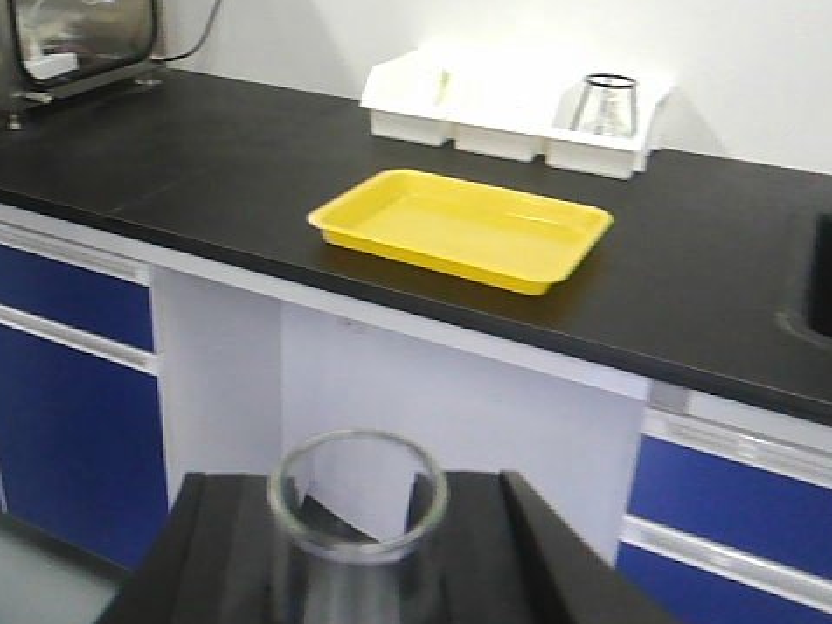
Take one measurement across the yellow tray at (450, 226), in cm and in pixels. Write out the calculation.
True size ~ 32.8 cm
Edge pixels: (333, 201), (582, 255)
Apparent size = sqrt((582 - 333)**2 + (255 - 201)**2) = 255 px
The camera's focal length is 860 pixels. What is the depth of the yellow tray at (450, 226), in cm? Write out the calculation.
Depth = focal length * true size / apparent size = 860 * 32.8 / 255 = 110.6 cm
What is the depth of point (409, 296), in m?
0.977
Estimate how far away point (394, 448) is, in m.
0.109
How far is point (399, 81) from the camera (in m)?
1.568
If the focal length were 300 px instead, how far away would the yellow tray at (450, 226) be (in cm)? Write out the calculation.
Depth = focal length * true size / apparent size = 300 * 32.8 / 255 = 38.6 cm
